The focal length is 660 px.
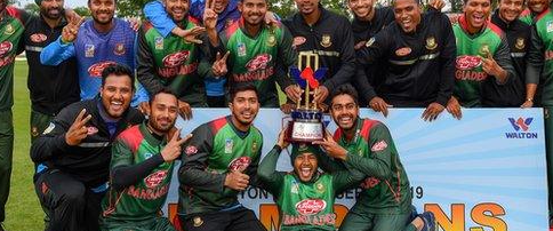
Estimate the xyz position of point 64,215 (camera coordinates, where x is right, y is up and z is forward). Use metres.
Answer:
(-1.82, -0.86, 5.74)

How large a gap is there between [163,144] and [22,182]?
15.7ft

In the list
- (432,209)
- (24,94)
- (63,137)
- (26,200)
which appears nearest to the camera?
(63,137)

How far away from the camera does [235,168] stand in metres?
5.94

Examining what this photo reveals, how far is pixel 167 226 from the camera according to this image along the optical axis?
19.2 feet

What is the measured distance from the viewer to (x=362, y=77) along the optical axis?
6875mm

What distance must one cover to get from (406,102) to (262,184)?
1.96 metres

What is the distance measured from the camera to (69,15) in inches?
284

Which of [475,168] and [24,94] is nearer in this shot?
[475,168]

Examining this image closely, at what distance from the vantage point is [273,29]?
6.76 meters

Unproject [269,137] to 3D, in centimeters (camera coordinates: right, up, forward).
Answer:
(-7, -23, 671)

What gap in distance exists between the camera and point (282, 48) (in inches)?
266

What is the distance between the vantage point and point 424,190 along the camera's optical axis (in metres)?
6.76

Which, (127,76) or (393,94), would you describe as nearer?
(127,76)

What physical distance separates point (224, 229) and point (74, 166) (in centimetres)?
148

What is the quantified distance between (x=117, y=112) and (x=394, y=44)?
9.50 feet

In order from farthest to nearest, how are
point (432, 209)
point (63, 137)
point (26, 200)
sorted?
point (26, 200)
point (432, 209)
point (63, 137)

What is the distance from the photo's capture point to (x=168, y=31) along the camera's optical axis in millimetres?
6588

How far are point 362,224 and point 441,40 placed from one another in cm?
214

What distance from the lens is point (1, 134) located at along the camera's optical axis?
678 centimetres

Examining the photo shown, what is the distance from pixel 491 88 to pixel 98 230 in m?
4.31

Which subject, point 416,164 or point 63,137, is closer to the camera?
point 63,137

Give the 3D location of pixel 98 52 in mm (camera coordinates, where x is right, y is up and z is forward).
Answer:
(-1827, 653, 6834)
